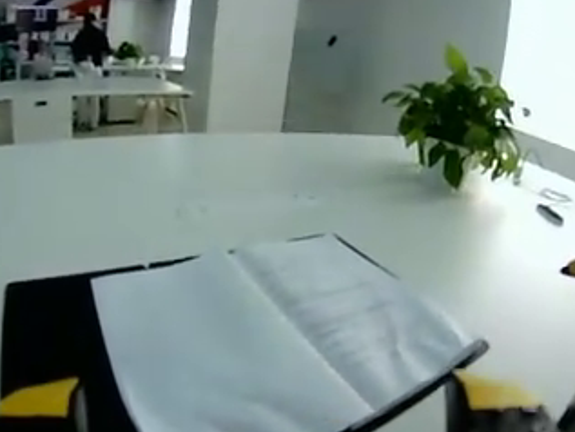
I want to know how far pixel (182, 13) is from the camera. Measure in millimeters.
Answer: Looks like 5782 mm.
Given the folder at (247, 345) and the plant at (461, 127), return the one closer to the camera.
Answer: The closer one is the folder.
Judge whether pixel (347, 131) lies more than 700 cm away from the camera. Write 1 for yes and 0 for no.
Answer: 0
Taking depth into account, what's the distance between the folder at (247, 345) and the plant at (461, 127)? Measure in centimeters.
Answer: Just about 81.4 cm.
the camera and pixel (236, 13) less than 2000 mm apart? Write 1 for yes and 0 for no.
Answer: 0
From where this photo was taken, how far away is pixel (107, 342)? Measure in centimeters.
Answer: 32.9 cm.
